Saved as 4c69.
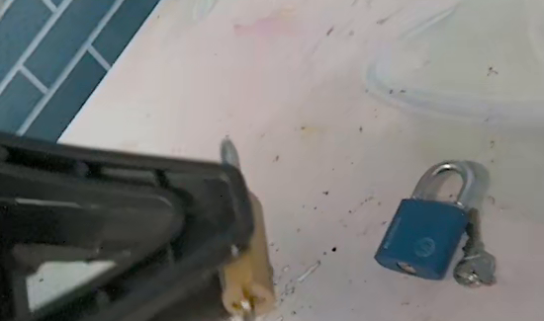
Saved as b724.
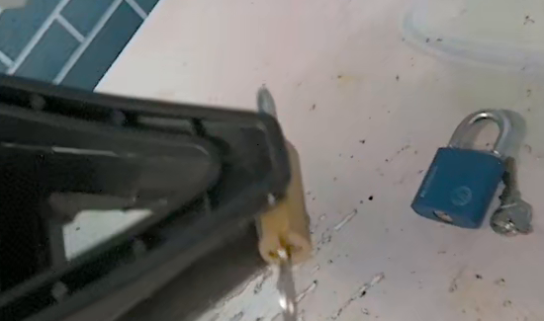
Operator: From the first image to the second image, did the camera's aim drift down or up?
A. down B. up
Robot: A. down
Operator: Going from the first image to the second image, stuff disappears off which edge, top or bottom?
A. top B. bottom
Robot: A. top
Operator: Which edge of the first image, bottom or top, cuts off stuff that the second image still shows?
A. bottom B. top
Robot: A. bottom
